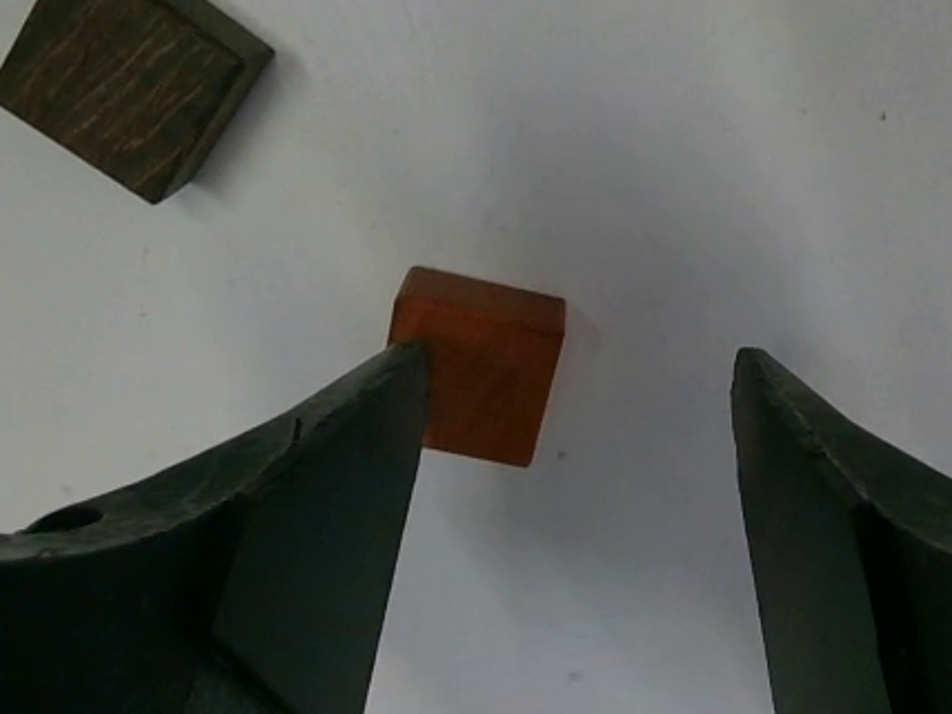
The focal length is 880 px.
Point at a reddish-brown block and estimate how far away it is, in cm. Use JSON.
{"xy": [492, 339], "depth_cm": 15.2}
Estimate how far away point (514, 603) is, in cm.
19.1
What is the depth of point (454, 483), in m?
0.179
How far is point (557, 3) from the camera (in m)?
0.144
